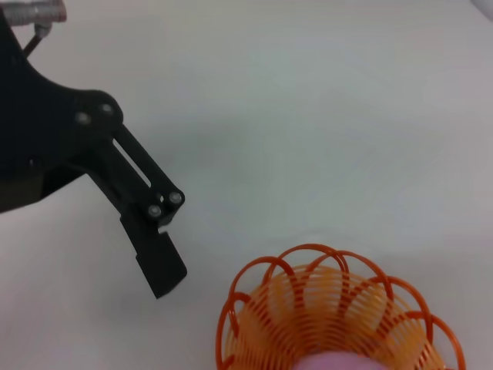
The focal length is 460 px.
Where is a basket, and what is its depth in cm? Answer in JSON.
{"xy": [312, 308], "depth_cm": 25.5}
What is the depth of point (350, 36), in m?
0.453
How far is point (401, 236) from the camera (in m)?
0.308
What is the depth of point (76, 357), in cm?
25.5
